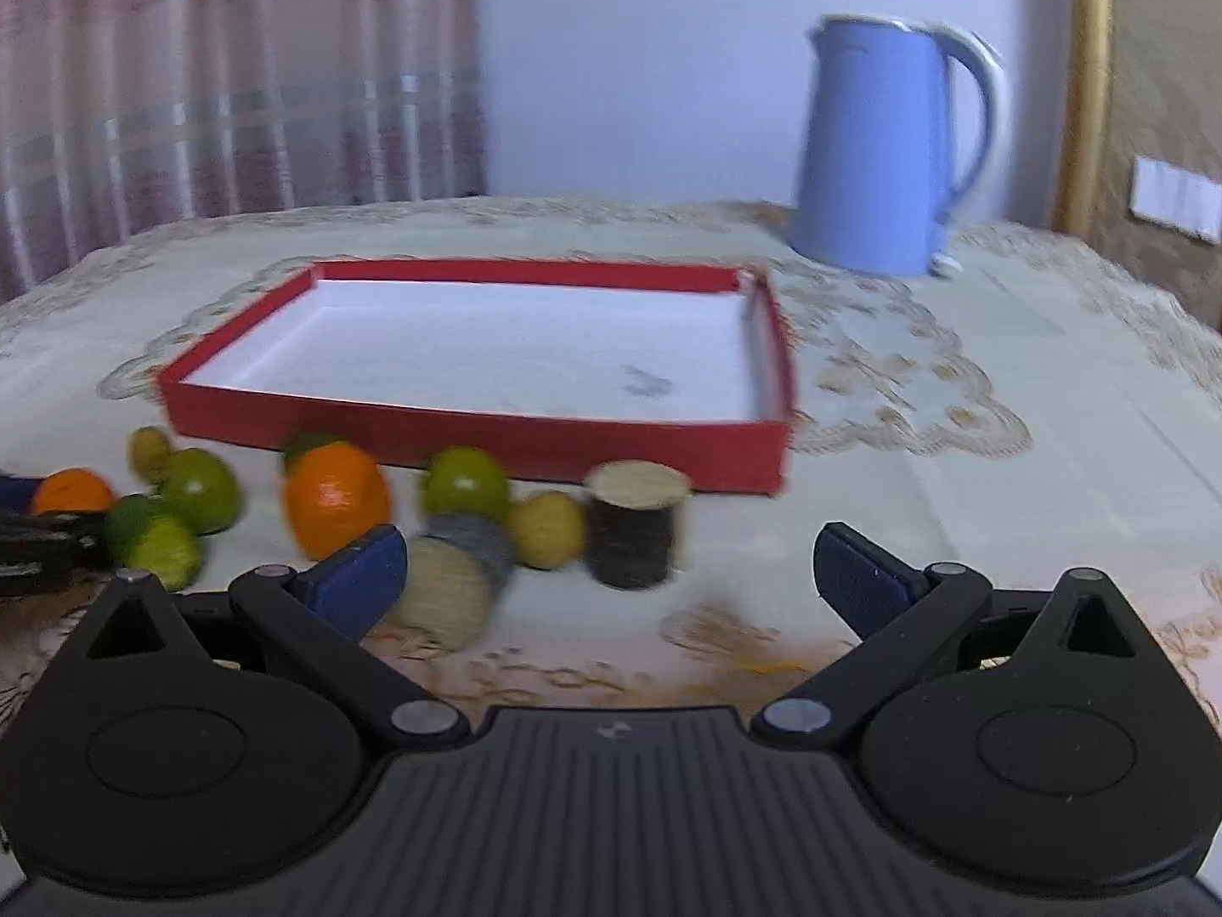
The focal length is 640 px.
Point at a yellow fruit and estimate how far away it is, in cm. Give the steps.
Location: (549, 519)
Edge pixels: (539, 492), (558, 567)
Size in the image = √((558 - 539)² + (567 - 492)²) = 77 px
Actual size ≈ 2.7 cm
Distance from the camera = focal length × actual size / size in the image = 640 × 2.7 / 77 = 22.4 cm
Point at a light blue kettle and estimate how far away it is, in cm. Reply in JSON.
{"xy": [879, 197], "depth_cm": 49.7}
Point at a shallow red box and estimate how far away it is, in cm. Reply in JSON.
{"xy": [558, 366], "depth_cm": 35.6}
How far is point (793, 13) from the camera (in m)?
0.992
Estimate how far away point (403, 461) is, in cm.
26.2
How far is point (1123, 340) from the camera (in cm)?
40.9
